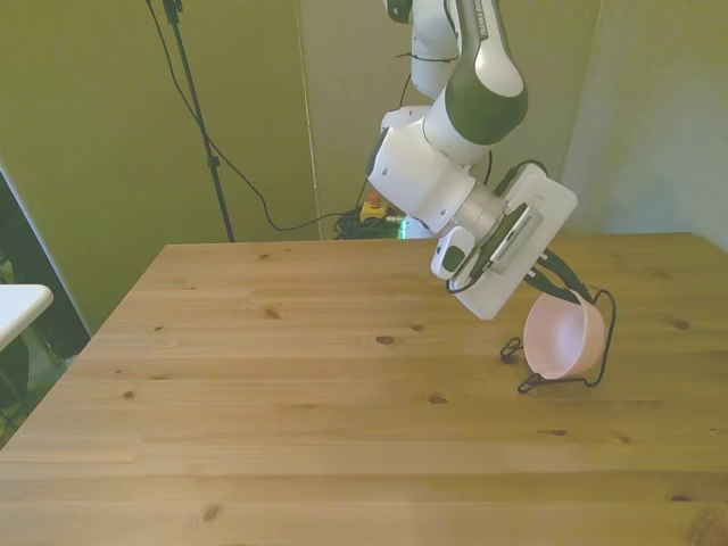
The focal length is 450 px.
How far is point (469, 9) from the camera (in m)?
0.57
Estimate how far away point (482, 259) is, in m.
0.58
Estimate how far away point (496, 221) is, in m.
0.55
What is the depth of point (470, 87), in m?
0.50
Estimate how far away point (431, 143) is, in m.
0.58
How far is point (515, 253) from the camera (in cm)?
57.6
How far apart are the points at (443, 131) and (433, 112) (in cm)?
3.3
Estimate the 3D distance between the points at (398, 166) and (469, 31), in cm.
18.5
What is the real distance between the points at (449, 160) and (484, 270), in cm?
14.8
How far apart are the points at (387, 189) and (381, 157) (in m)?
0.04
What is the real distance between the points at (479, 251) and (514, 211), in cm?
6.8
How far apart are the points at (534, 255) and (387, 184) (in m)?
0.21
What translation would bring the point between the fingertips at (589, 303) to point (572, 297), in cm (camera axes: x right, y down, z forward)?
-2.8, -0.8, -1.1
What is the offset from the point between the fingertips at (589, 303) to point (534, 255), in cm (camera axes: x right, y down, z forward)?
-8.3, -6.2, -2.3
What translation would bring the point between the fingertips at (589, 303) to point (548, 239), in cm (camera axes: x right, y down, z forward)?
-6.4, -8.3, -2.5
